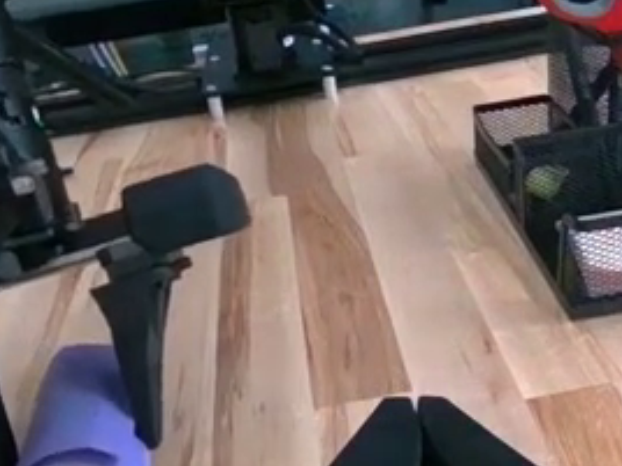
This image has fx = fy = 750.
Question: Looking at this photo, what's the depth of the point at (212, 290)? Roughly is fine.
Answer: 42 cm or so.

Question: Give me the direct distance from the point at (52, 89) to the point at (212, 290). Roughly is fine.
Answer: ~40 cm

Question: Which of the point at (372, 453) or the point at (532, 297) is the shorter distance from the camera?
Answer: Should be the point at (372, 453).

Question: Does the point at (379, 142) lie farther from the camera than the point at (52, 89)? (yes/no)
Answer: no

